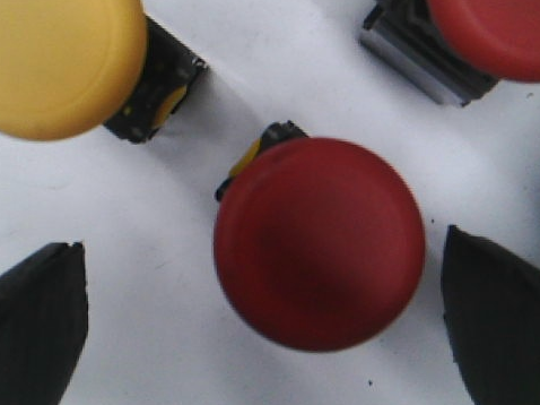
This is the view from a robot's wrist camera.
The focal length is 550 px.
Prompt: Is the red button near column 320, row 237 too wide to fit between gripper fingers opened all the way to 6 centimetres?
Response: No

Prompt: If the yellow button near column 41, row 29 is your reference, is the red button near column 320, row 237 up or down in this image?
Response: down

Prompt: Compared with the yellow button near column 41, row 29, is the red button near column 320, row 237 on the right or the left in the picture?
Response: right

